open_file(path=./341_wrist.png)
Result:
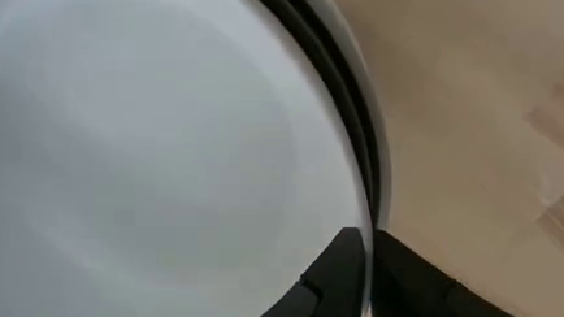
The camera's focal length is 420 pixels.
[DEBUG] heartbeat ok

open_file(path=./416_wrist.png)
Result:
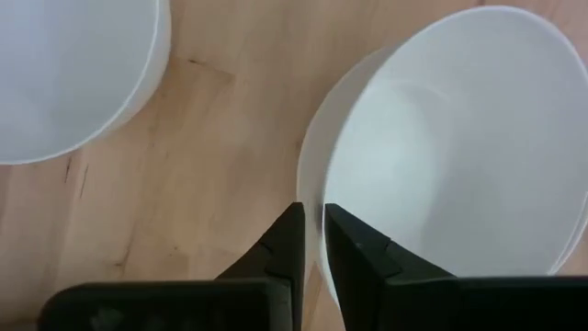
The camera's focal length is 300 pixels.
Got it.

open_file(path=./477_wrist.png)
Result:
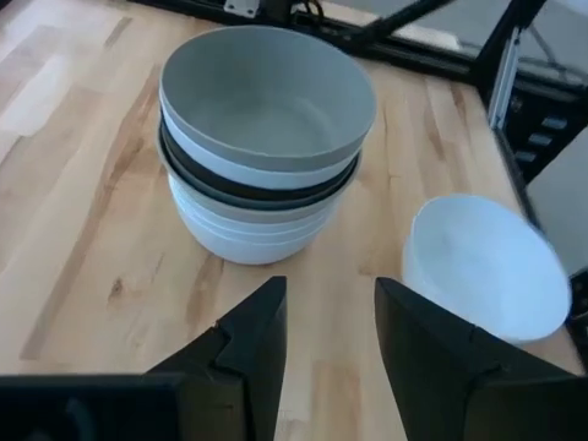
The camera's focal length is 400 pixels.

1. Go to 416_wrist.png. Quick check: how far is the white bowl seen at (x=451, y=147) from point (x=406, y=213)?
5.3 centimetres
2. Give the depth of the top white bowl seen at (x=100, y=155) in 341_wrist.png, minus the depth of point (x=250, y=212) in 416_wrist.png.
-5.9 centimetres
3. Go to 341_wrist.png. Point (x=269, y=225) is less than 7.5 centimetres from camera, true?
No
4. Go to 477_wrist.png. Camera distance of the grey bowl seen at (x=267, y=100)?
35.7 centimetres
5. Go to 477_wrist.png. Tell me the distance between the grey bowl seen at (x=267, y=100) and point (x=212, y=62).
5.9 centimetres
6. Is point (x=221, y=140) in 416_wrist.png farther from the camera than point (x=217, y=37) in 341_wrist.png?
Yes
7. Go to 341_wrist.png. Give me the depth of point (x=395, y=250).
8.7 centimetres
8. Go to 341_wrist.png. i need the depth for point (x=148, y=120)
14.4 centimetres
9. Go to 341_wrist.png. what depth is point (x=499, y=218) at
22.7 centimetres
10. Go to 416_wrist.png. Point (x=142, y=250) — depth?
21.3 centimetres
